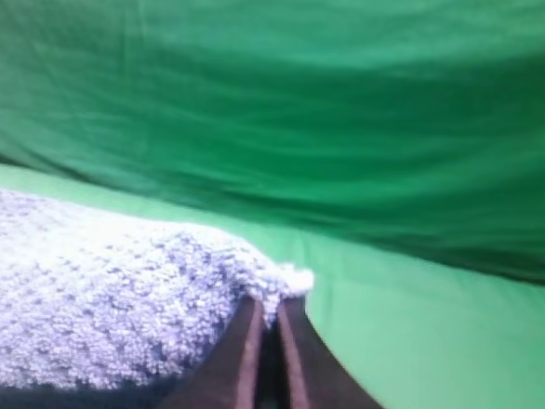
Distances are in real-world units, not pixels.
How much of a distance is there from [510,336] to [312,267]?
21.5 centimetres

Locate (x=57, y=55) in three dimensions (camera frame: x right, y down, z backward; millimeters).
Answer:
(-205, -142, -542)

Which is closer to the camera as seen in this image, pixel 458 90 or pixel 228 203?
pixel 458 90

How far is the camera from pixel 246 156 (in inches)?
23.93

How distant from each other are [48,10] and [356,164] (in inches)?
12.54

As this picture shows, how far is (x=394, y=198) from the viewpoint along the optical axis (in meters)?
0.598

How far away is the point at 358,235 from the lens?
67.1 centimetres

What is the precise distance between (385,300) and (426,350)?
69mm

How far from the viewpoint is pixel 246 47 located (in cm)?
48.5

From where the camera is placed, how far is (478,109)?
478 millimetres

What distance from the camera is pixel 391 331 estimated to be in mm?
580

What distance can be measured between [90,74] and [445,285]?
1.412 feet

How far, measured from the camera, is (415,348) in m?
0.566

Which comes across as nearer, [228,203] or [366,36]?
[366,36]

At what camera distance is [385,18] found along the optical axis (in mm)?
426

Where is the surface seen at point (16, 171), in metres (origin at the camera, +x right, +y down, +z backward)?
(-0.330, -0.042, -0.727)

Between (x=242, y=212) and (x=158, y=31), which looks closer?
(x=158, y=31)

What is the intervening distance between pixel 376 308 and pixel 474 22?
306mm

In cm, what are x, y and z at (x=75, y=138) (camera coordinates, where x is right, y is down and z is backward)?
(-22.5, -7.6, -64.7)

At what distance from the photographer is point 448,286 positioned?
2.041ft

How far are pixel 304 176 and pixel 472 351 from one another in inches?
9.62
